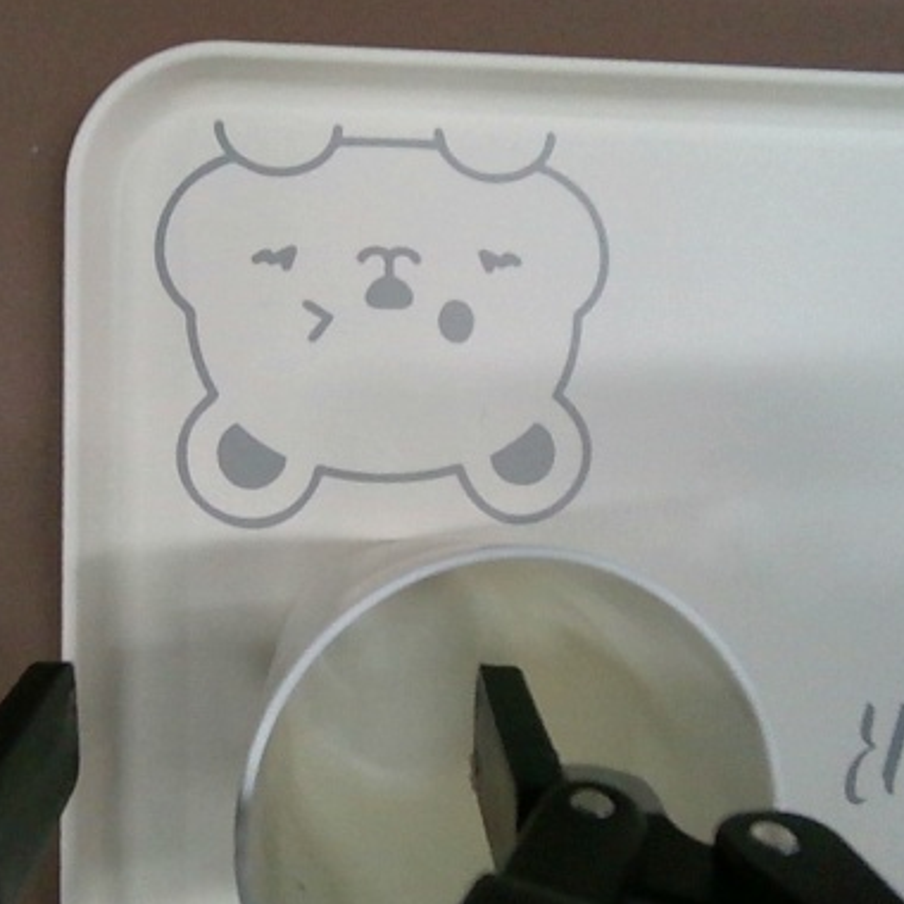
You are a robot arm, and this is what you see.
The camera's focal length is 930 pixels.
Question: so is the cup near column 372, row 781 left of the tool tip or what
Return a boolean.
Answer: false

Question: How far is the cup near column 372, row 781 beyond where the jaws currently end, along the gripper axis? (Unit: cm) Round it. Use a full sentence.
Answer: Only counting the approach direction, the cup near column 372, row 781 is forward of the fingertip plane by 3 centimetres.

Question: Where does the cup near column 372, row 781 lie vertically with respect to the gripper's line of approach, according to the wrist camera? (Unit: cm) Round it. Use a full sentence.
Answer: The up/down move of the end effector in its own frame that lines it up with the cup near column 372, row 781 is 3 centimetres down.

